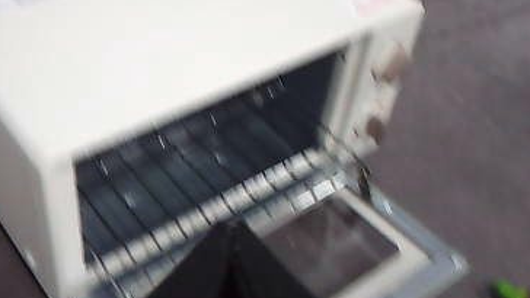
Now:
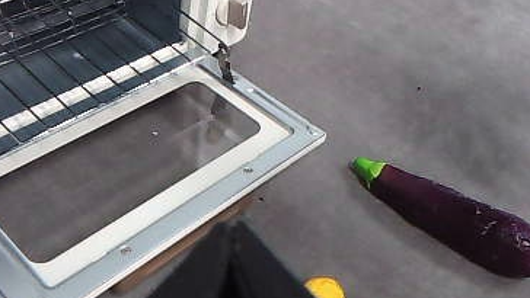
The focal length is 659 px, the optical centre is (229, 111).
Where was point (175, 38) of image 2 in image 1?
[308, 144]
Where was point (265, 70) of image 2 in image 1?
[398, 176]
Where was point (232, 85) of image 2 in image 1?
[370, 202]
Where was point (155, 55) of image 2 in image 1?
[291, 170]
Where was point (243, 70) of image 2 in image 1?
[375, 175]
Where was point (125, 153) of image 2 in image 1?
hidden
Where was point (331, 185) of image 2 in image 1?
out of view
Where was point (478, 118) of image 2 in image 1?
out of view
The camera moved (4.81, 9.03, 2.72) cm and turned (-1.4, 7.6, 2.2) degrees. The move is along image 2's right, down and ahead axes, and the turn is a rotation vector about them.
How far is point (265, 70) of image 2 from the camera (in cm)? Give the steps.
Same point in image 1: (398, 176)
Lens distortion: small
With the camera's turn undone = (398, 176) rotated by (1.4, -7.6, -2.2) degrees = (309, 154)
Parallax in y = 154 - 70 = 84 px
Pixels from centre = 154 - 111 = 43 px
Depth = (focal length * move down - pixels from centre * move ahead) / parallax = (659 * 9.03 - 43 * 2.72) / 84 = (5950.77 - 116.96) / 84 = 5833.81 / 84 = 69.5 cm
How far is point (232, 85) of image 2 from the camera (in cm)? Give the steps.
Same point in image 1: (370, 202)
Lens distortion: small
With the camera's turn undone = (370, 202) rotated by (1.4, -7.6, -2.2) degrees = (283, 180)
Parallax in y = 180 - 85 = 95 px
Pixels from centre = 180 - 111 = 69 px
Depth = (focal length * move down - pixels from centre * move ahead) / parallax = (659 * 9.03 - 69 * 2.72) / 95 = (5950.77 - 187.68) / 95 = 5763.09 / 95 = 60.7 cm
